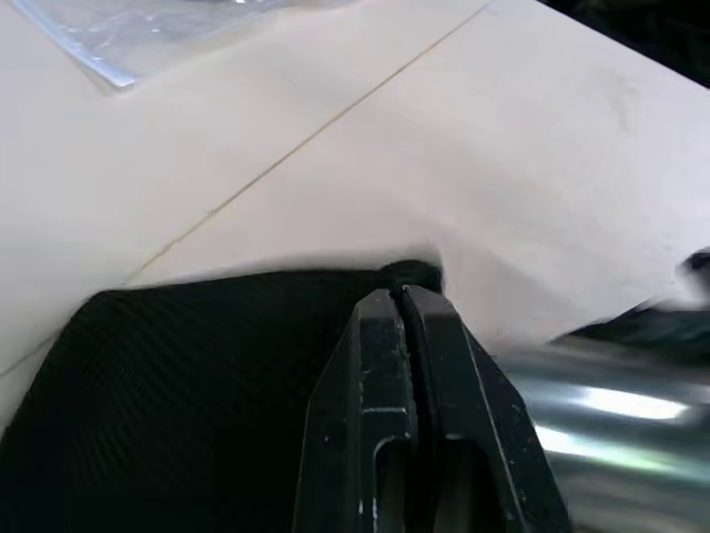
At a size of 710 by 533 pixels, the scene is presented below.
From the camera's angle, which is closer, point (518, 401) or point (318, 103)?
point (518, 401)

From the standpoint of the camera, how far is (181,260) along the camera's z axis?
215 millimetres

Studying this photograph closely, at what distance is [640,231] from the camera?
0.305 meters

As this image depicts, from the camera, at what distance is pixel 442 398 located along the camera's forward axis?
0.198ft

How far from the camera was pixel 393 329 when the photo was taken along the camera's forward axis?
71 millimetres

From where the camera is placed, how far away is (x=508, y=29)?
46.2 cm

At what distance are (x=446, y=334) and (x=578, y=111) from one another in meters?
0.398

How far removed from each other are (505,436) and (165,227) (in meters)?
0.208

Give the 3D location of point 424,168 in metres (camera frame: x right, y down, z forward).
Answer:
(0.046, -0.067, 0.295)

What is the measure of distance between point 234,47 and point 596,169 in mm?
291

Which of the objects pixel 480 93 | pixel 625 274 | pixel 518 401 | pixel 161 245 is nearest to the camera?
pixel 518 401

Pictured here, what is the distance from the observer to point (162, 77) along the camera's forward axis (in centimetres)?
28.6

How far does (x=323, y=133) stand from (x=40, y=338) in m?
0.197

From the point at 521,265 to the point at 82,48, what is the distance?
311 millimetres

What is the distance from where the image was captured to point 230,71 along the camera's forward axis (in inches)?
12.08

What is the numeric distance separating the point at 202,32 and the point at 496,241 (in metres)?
0.261

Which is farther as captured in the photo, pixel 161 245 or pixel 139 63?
pixel 139 63

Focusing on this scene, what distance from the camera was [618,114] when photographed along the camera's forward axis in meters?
0.405

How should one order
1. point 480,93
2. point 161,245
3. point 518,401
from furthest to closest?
point 480,93 → point 161,245 → point 518,401

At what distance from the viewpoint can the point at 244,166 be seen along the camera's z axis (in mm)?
261

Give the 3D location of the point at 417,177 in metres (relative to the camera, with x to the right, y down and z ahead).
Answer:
(0.040, -0.060, 0.288)

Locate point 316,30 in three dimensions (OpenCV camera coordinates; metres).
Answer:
(-0.033, -0.200, 0.366)

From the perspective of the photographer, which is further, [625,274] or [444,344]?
[625,274]
